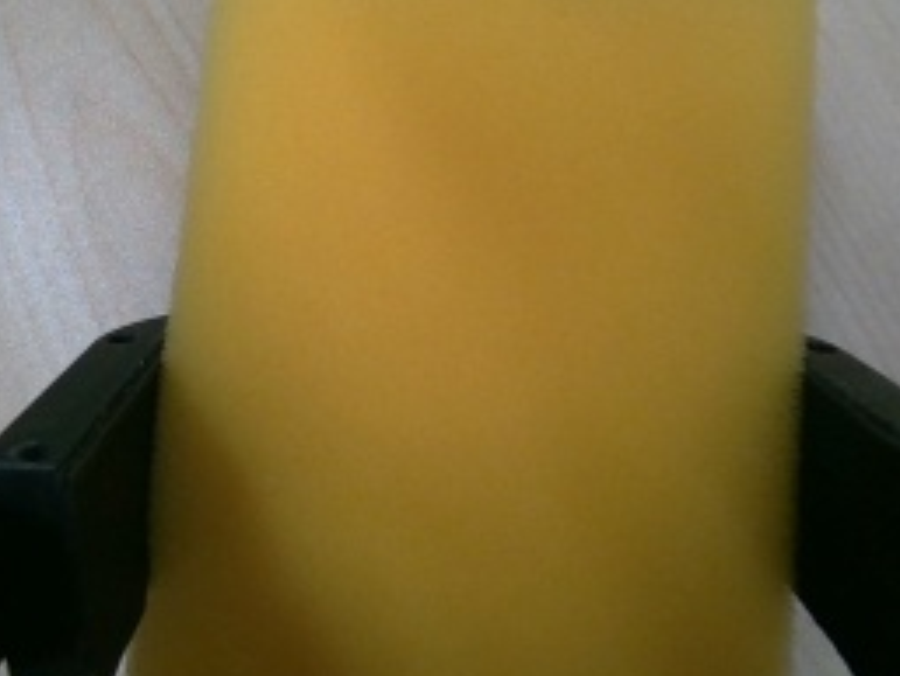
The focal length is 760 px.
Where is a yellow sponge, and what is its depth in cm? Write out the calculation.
Position in the image: (481, 355)
Opposite edges: (173, 322), (795, 350)
Span in pixels = sqrt((795 - 173)**2 + (350 - 322)**2) = 623 px
Physical span ~ 6.7 cm
Distance = focal length * physical span / span in pixels = 760 * 6.7 / 623 = 8.2 cm
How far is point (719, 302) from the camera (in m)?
0.080
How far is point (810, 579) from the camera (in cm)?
8.0
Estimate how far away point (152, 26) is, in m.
0.120
